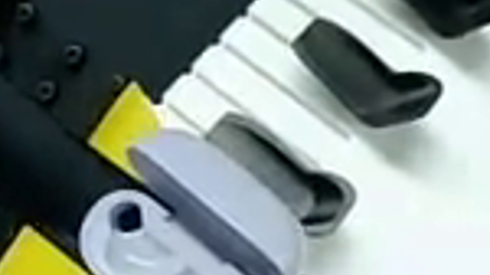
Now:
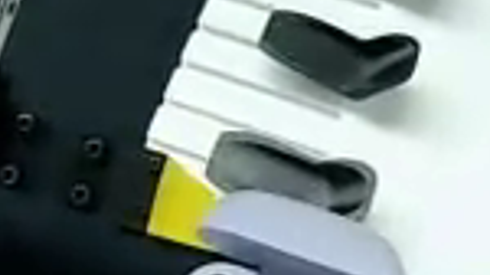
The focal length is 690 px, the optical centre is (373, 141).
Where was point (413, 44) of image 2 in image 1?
[436, 86]
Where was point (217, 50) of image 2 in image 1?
[255, 40]
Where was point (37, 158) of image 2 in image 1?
[23, 49]
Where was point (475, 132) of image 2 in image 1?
[475, 195]
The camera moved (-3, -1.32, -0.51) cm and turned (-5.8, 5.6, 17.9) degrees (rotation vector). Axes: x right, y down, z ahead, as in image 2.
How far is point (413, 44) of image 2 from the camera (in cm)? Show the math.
Same point in image 1: (436, 86)
Lens distortion: small
Corrected for the turn = (436, 86) rotated by (5.8, -5.6, -17.9) degrees = (339, 10)
Disparity in x = 339 - 413 = -74 px
Pixels from centre = 339 - 373 = -34 px
Depth = (focal length * move right - pixels from centre * move ahead) / disparity = (690 * (-3) - (-34) * (-0.51)) / (-74) = (-2070 - 17.34) / (-74) = -2087.34 / (-74) = 28.2 cm
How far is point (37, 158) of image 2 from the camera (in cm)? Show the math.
Same point in image 1: (23, 49)
Lens distortion: too large to triangulate
Depth ≈ 16.4 cm
